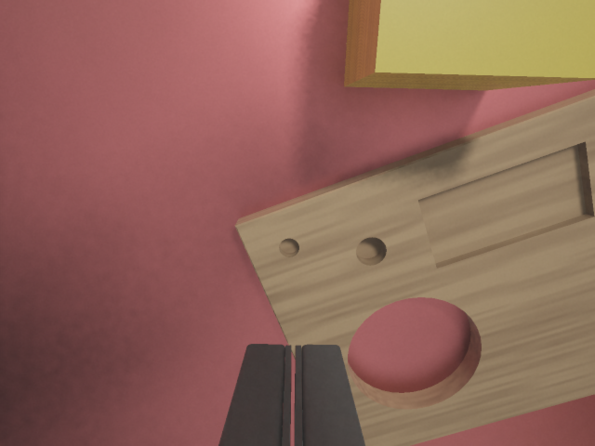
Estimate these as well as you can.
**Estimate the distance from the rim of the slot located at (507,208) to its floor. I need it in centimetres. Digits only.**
0.3

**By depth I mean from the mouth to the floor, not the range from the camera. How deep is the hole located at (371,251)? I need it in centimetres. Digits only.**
0.6

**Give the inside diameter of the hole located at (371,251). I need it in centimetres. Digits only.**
1.0

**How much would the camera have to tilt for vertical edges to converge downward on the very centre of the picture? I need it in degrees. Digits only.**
18

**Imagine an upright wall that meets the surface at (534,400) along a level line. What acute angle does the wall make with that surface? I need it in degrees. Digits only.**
90

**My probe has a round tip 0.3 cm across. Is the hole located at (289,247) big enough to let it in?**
yes

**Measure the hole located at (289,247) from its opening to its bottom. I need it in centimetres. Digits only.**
0.4

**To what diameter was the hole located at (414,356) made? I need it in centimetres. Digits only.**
4.8

